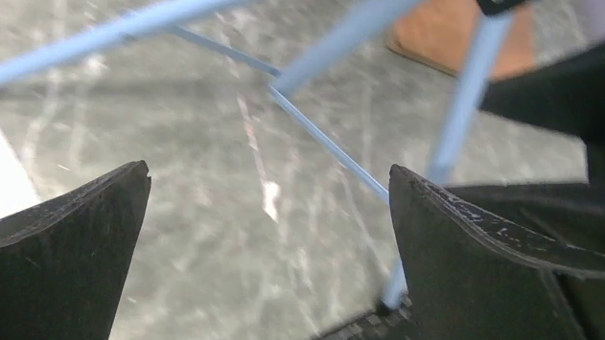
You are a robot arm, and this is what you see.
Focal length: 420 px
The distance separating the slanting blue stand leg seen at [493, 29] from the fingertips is 114 mm.
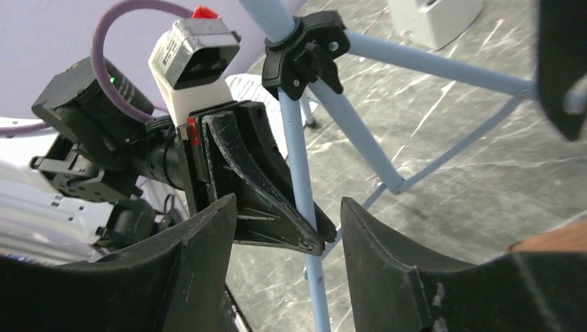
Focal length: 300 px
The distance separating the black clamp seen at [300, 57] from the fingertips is 88 mm.
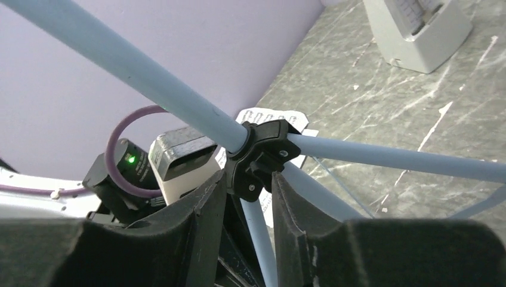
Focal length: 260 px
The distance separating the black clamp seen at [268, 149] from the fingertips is 22 mm.
